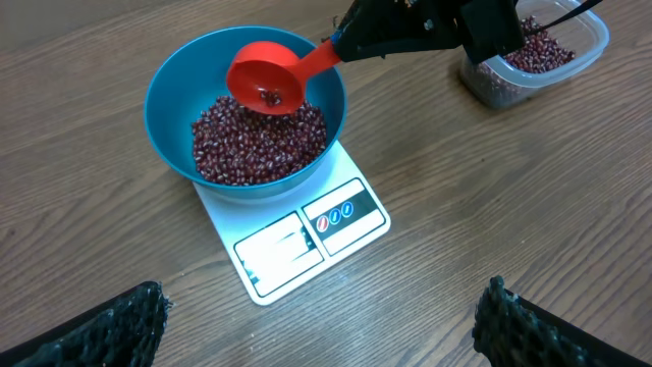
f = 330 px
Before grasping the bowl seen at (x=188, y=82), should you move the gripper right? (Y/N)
N
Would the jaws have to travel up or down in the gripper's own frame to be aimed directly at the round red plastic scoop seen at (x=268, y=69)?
Go up.
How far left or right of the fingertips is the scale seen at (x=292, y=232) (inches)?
Should be 1.3 inches left.
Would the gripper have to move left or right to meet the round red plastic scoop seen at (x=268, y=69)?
From what I can see, left.
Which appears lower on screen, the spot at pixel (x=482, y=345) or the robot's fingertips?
In the photo, the spot at pixel (x=482, y=345) appears lower than the robot's fingertips.
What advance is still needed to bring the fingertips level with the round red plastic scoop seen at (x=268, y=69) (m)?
Something like 0.197 metres.
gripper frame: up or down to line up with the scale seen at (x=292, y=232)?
The gripper should go down.
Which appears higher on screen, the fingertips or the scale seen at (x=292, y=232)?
The scale seen at (x=292, y=232) is higher in the picture.
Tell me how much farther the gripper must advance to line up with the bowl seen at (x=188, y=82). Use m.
I'd say 0.253 metres.
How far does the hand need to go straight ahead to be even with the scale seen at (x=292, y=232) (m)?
Close to 0.192 metres.
